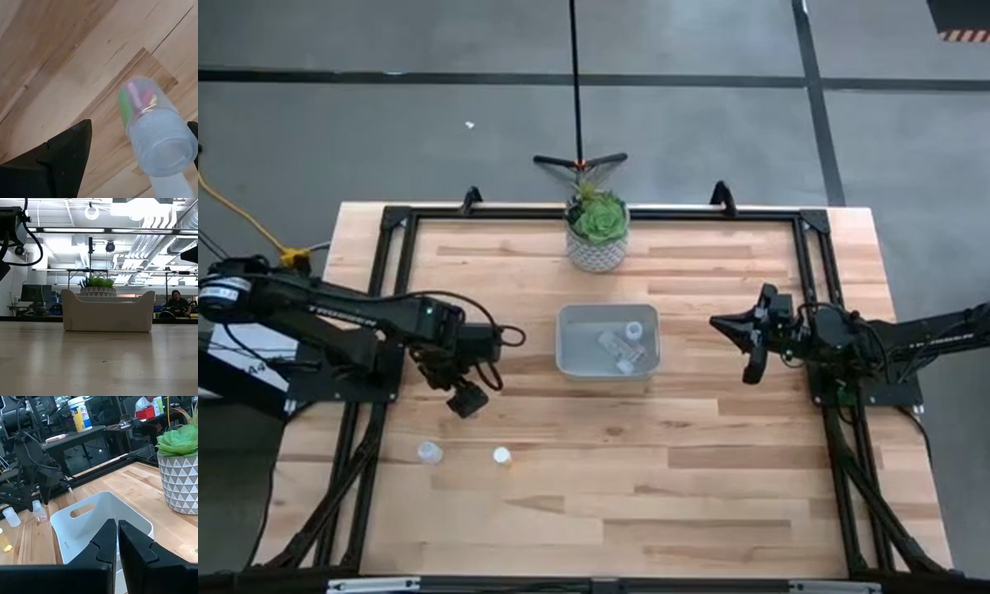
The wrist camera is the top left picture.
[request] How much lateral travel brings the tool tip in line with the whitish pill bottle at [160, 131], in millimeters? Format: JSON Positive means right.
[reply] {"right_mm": 6}
